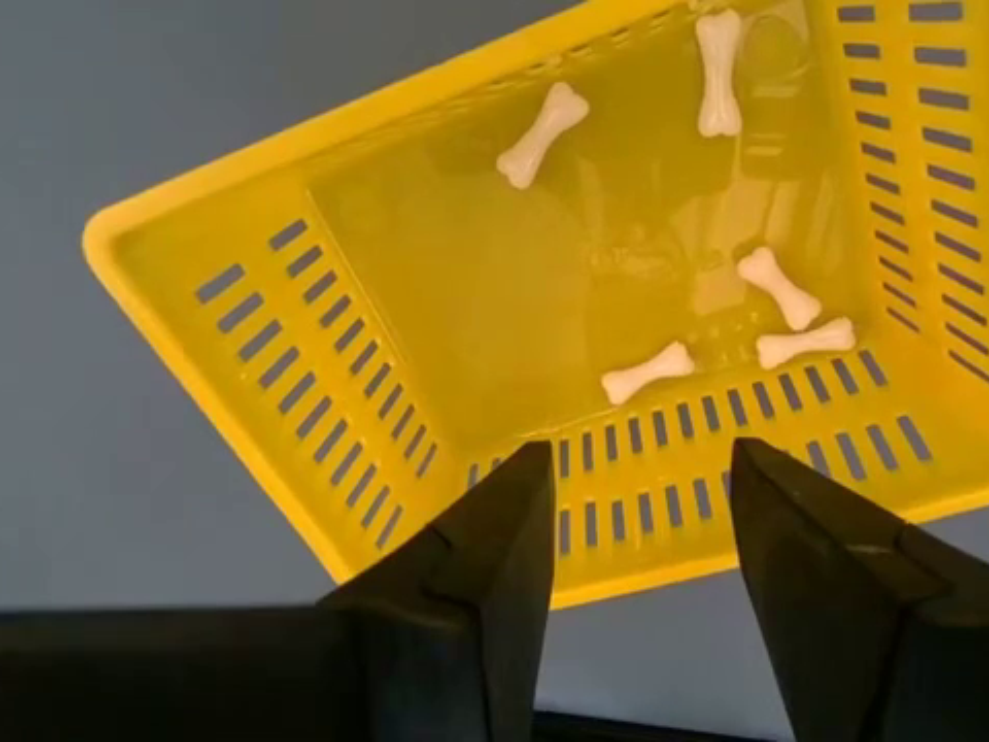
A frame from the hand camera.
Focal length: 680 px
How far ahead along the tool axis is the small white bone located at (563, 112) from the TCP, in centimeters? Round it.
I'd say 6 centimeters.

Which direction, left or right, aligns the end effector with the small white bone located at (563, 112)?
left

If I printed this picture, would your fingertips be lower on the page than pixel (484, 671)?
No.

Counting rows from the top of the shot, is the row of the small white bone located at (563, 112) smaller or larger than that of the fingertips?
The row number is smaller for the small white bone located at (563, 112).

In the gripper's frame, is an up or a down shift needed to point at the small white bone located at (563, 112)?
Shift up.

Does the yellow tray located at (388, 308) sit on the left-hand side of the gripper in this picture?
Yes

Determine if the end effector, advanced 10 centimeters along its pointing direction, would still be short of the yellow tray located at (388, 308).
No

